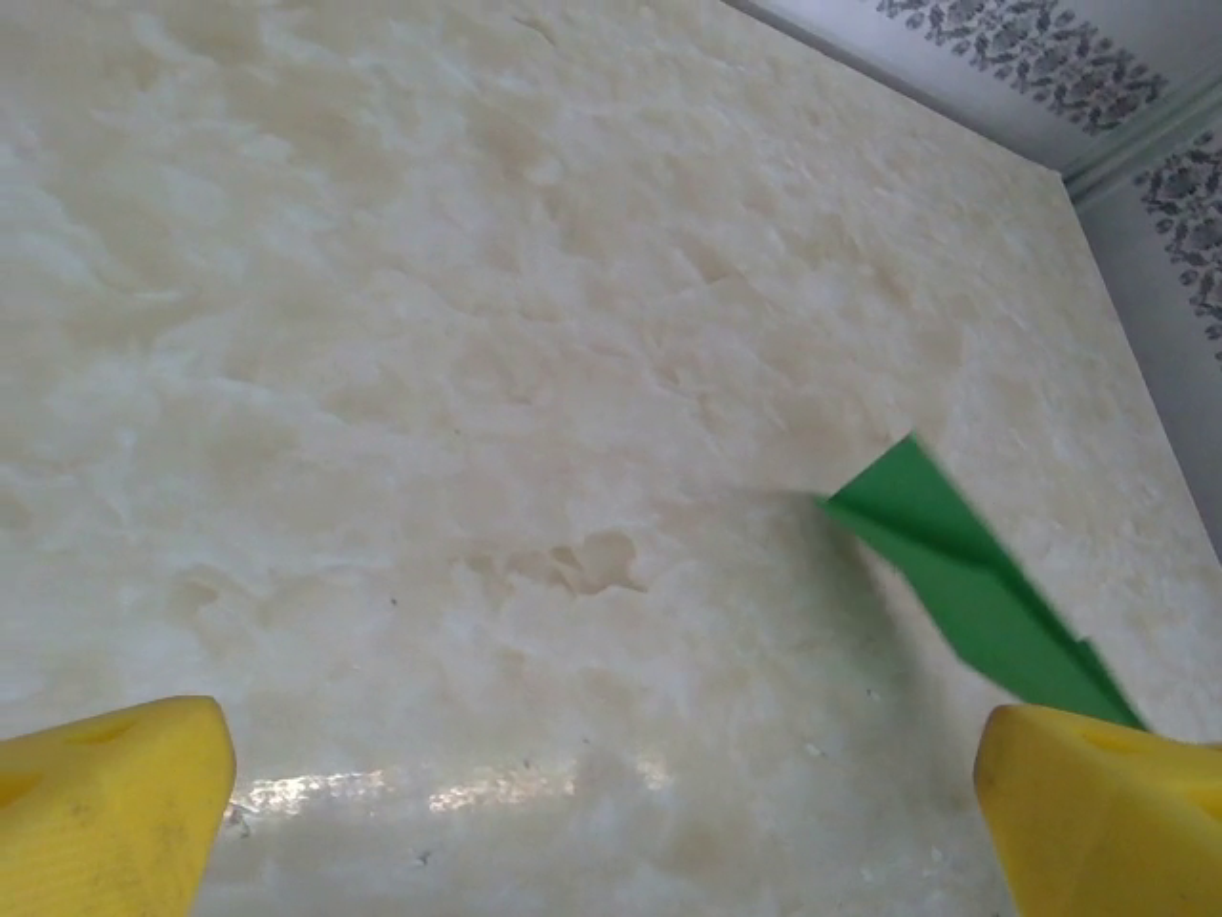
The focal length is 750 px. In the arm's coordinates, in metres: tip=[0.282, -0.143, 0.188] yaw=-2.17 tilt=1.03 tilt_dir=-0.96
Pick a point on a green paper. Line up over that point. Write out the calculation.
Green paper: pixel (902, 505)
Going straight down, the gripper lands at: (307, 802)
Offset right in the image ≈ 0.217 m
Offset up in the image ≈ 0.125 m
Image right, in the arm's axes = (cos(yaw), sin(yaw)) = (cos(-2.17), sin(-2.17)) = (-0.564, -0.826)
Image up, in the arm's axes = (-sin(yaw), cos(yaw)) = (0.826, -0.564)
Move = offset right · image right + offset up · image up = 0.217 · (-0.564, -0.826) + 0.125 · (0.826, -0.564) = (-0.019, -0.250) m
New position = tip + move = (0.282, -0.143) + (-0.019, -0.250) = (0.263, -0.393) m
Distance to move = √((-0.019)² + (-0.250)²) = 0.251 m
Already lined up (within 0.02 m)? 0.251 ≥ 0.02, so no
